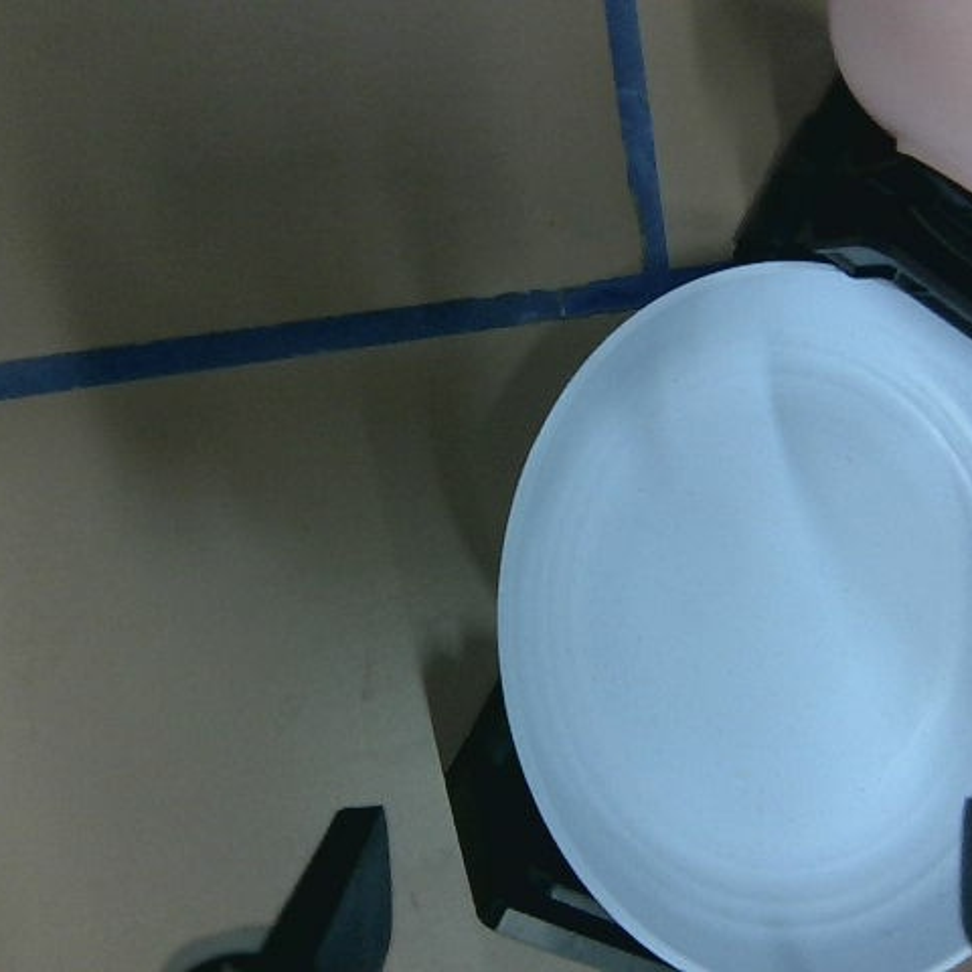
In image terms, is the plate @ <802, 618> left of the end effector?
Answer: No
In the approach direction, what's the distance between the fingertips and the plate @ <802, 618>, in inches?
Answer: 5.1 in
